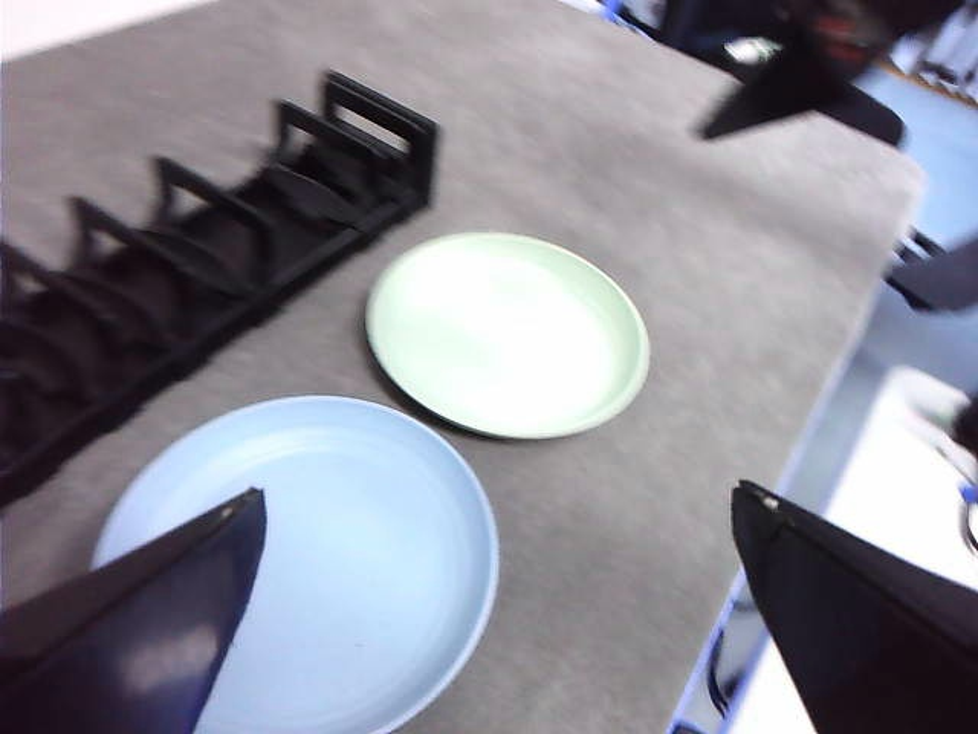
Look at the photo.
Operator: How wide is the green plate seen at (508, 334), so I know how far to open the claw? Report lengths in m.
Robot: Maybe 0.21 metres.
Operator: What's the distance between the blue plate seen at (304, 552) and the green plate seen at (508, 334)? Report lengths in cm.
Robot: My estimate is 22 centimetres.
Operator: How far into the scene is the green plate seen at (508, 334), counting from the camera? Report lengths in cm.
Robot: Around 52 centimetres.
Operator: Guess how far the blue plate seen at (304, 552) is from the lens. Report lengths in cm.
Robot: Depth: 38 centimetres.
